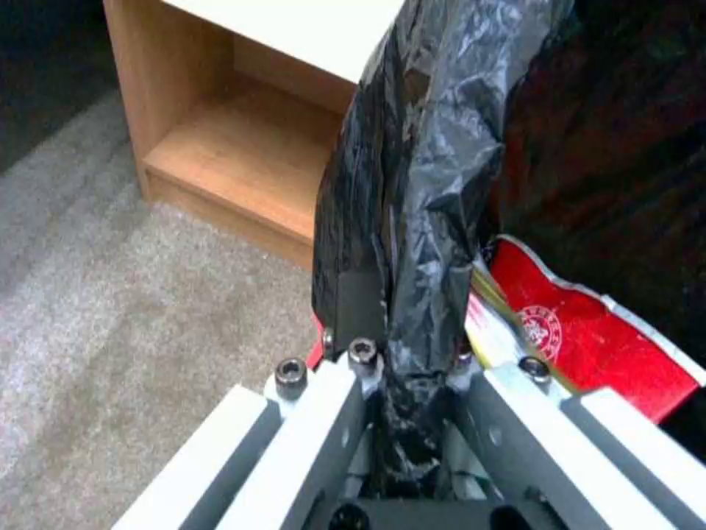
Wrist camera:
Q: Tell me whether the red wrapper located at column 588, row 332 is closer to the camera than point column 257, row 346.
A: yes
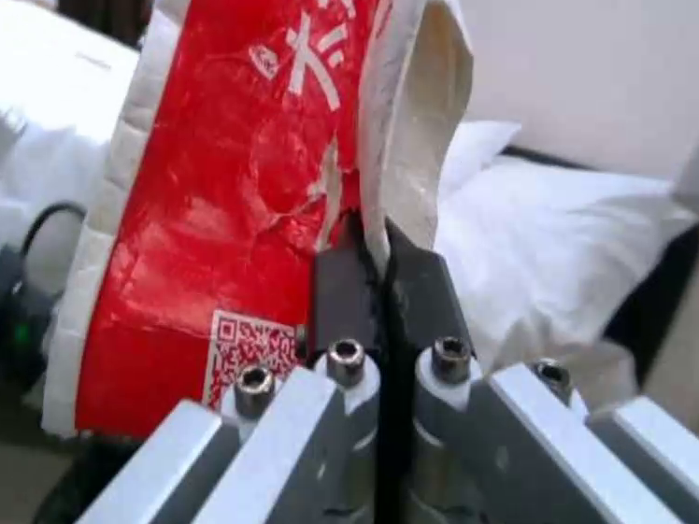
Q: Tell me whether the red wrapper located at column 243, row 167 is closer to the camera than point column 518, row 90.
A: yes
